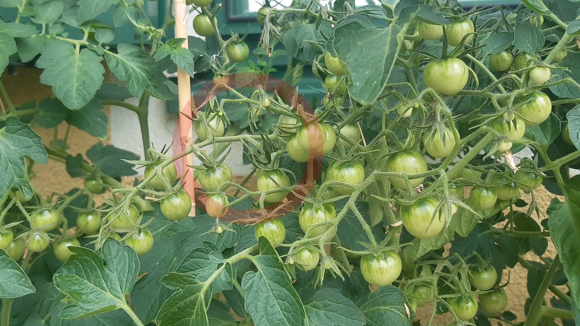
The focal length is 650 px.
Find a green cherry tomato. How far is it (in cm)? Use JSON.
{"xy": [446, 75], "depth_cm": 36.2}
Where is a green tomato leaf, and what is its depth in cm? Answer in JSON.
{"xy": [578, 239], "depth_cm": 40.4}
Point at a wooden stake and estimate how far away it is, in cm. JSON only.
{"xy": [183, 34], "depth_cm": 57.5}
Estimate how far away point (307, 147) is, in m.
0.389
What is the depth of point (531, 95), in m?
0.383
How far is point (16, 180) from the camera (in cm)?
49.4
